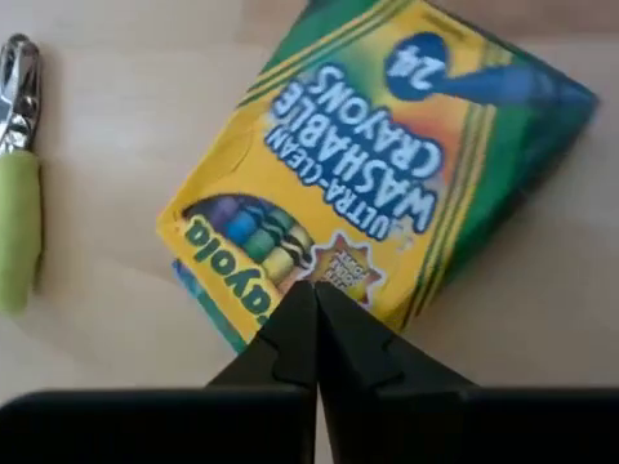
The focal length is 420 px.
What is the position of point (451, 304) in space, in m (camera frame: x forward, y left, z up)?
(0.119, -0.039, -0.020)

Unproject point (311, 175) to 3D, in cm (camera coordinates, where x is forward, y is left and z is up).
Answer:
(11.7, 0.0, 1.6)

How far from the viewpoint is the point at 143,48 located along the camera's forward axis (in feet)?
0.58

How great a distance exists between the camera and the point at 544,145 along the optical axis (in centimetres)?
10.0

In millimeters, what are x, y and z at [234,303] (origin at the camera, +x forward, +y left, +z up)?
(122, 22, -21)

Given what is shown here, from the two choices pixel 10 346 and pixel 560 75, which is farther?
pixel 10 346

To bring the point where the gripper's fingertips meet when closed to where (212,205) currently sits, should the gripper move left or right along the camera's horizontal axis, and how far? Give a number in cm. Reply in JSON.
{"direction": "left", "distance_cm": 3.3}

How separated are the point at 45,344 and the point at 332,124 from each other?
0.564ft

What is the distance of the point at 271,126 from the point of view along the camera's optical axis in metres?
0.12

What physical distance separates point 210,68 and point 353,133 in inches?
3.10

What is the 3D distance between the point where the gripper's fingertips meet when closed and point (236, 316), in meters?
0.03

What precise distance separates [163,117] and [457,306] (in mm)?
132

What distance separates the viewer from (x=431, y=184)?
105 mm

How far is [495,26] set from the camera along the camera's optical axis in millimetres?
120

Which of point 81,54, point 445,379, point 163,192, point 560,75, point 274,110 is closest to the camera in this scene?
point 445,379

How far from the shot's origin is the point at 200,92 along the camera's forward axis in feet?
0.53

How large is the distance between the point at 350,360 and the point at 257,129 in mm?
79

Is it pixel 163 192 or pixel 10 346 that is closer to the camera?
pixel 163 192

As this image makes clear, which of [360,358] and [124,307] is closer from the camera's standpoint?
[360,358]

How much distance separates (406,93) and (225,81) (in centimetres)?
7.8

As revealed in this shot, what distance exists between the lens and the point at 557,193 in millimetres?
111

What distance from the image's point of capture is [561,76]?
0.330ft

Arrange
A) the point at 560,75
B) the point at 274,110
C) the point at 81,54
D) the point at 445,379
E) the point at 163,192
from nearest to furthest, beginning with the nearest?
the point at 445,379
the point at 560,75
the point at 274,110
the point at 163,192
the point at 81,54

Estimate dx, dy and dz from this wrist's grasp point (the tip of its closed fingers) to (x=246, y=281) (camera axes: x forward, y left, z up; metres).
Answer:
(0.011, 0.020, 0.004)

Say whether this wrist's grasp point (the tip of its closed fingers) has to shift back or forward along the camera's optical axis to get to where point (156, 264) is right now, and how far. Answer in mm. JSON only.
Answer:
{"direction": "forward", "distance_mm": 55}

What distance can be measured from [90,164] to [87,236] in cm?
3.3

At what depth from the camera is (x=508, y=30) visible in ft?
0.39
